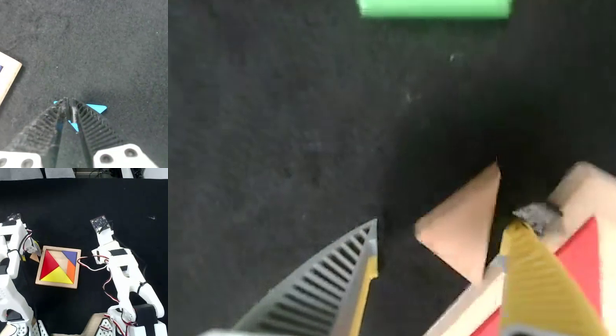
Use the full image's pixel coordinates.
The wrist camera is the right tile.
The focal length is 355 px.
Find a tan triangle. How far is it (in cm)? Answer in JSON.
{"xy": [466, 210], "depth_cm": 10.8}
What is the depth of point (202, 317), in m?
0.148
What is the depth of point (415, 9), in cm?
7.8
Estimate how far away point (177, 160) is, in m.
0.107
